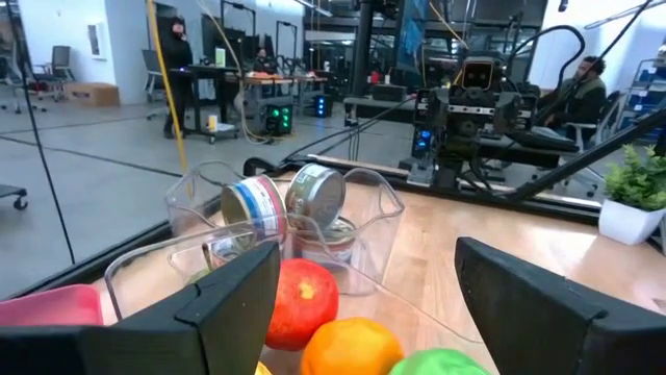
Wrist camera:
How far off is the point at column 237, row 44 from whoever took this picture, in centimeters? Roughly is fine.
It's roughly 451 centimeters from the lens.

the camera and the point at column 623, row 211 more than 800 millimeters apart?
No.

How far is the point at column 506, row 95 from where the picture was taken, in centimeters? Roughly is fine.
I'd estimate 51 centimeters.

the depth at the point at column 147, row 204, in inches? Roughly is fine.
I'd estimate 99 inches.

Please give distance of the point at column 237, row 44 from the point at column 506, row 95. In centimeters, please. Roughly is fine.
Somewhere around 467 centimeters.

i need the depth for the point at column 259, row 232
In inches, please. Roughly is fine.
Its depth is about 14 inches.

